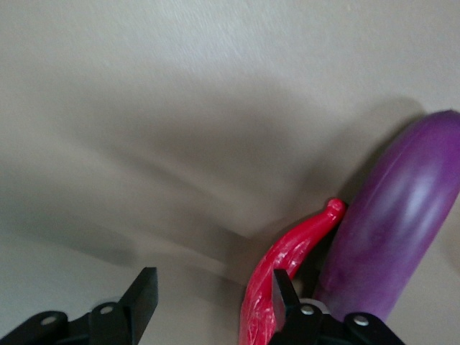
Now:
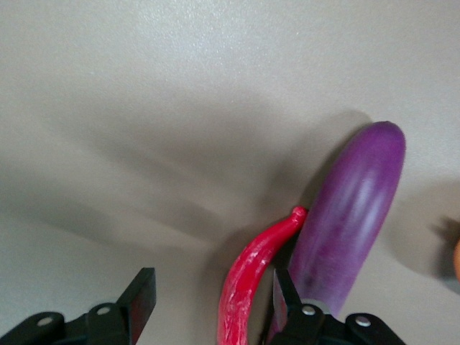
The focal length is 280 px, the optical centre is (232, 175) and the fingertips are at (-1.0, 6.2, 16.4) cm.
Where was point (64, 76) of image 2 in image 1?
[75, 67]
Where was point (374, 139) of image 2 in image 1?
[434, 130]
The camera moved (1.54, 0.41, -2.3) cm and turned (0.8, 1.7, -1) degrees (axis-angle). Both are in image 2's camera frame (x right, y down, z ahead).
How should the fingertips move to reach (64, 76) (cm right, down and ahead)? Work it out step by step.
Match in image 1: (75, 67)
Lens distortion: small
Corrected for the turn = (75, 67) rotated by (-0.8, -1.7, 1) degrees = (67, 67)
Disparity in y = 67 - 76 = -9 px, too small to triangulate
Depth ≈ 15.5 cm
Right of the camera ≈ -9.4 cm
Down from the camera ≈ -5.6 cm
From the fingertips = (right, down, depth) - fingertips = (-9.4, -5.6, 15.5) - (-1.0, 6.2, 16.4) = (-8.4, -11.8, -0.9) cm
Is that point where the fingertips would close? no
